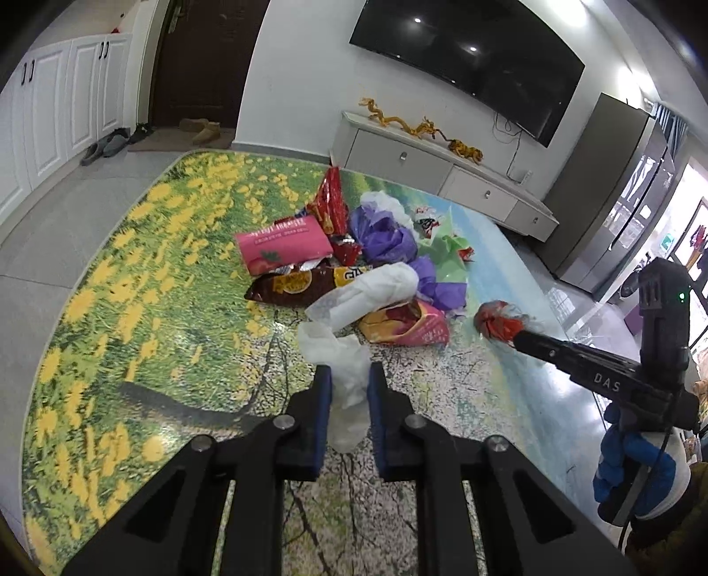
Input: Which is nearer to the camera, would you say: the surface at (333, 245) or the surface at (360, 445)?
Output: The surface at (360, 445)
Input: whether the surface at (209, 83) is farther from the viewer than the surface at (562, 208)
Output: No
Input: i need the depth for the surface at (442, 97)
(Unit: m)
Output: 1.242 m
Input: Is the distance from the camera to the surface at (219, 420) smaller than the distance from the camera to the surface at (126, 247)?
Output: Yes
